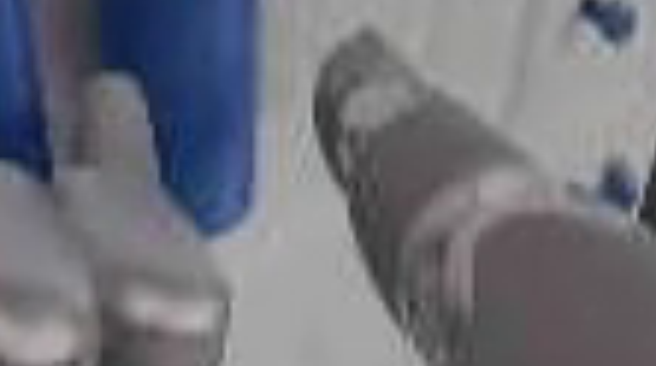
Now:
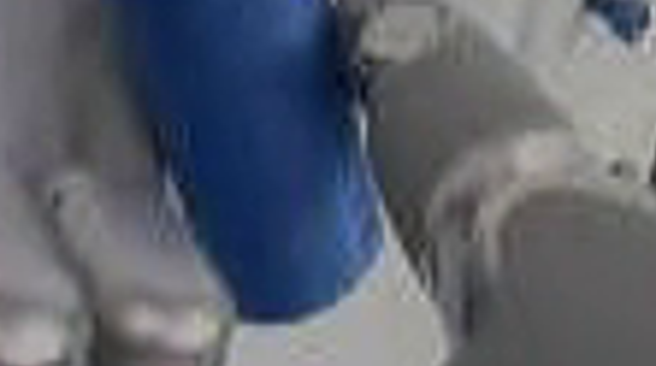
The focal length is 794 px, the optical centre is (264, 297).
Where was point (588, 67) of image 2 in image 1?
[582, 71]
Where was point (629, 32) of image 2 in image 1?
[619, 38]
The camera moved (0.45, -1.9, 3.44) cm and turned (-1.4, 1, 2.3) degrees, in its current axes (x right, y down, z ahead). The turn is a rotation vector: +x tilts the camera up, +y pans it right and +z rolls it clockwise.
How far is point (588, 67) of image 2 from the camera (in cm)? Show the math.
In image 1: (582, 71)
Lens distortion: too large to triangulate
Depth ≈ 25.1 cm
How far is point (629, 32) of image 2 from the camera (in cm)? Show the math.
In image 1: (619, 38)
Lens distortion: too large to triangulate
Depth ≈ 21.4 cm
